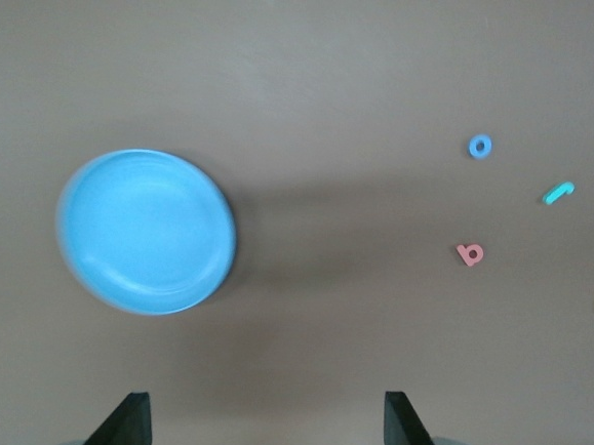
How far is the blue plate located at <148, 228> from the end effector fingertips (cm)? approx 35.6 cm
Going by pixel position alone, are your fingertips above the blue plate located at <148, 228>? no
